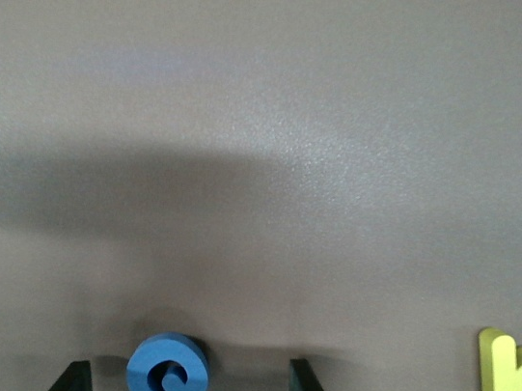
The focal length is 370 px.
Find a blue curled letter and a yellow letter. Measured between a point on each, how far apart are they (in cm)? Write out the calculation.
Blue curled letter: at (167, 373), depth: about 14.6 cm
Yellow letter: at (500, 371), depth: about 14.1 cm
Offset across the image: about 12.8 cm
Depth offset = 14.6 - 14.1 = 0.5 cm
Total distance = sqrt(offset across the image^2 + depth offset^2) = sqrt(12.8^2 + 0.5^2) = 12.8 cm
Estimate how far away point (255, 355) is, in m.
0.150
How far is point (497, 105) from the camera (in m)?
0.134
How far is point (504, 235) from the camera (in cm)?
14.1
